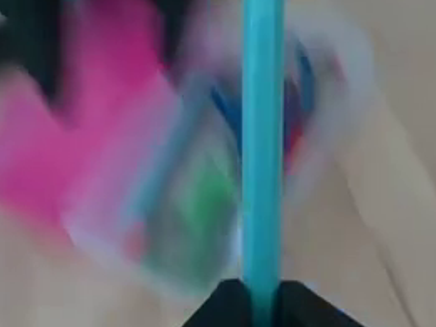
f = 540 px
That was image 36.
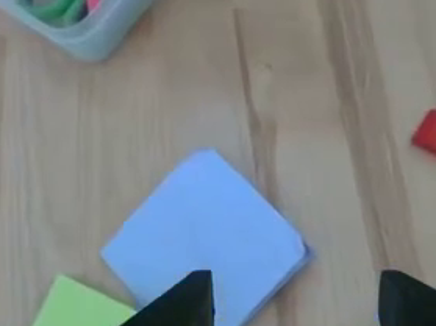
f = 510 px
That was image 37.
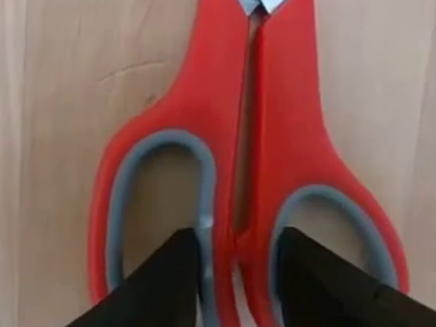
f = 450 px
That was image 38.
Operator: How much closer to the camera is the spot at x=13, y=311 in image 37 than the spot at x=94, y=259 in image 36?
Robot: 129 mm.
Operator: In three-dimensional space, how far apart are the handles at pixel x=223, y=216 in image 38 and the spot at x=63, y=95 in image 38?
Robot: 46 mm.
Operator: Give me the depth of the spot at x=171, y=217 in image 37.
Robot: 241 mm.
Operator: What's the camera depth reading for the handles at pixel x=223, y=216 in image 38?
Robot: 99 mm.
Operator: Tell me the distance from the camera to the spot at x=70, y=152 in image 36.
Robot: 440 mm.
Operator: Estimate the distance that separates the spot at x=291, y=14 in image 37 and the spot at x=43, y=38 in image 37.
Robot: 147 mm.
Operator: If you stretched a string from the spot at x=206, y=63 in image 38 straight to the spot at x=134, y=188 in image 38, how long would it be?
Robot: 33 mm.
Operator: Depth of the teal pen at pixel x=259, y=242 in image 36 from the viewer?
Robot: 99 mm.
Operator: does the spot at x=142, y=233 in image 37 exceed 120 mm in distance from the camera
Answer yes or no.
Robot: Yes.
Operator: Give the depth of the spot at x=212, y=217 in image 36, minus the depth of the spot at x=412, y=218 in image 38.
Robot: 236 mm.
